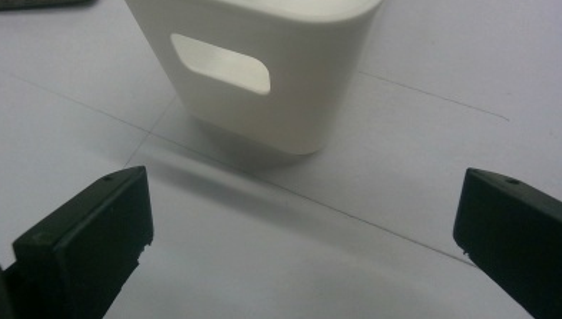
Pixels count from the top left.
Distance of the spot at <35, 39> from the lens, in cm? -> Approximately 21.5 cm.
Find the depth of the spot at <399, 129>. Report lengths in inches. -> Looks like 7.3 in.
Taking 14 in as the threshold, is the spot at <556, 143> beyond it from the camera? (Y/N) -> N
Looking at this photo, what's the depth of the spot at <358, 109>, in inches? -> About 7.5 in.
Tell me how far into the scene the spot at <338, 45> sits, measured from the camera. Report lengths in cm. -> 9.2 cm from the camera.
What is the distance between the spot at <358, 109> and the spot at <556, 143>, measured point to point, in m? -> My estimate is 0.114 m.
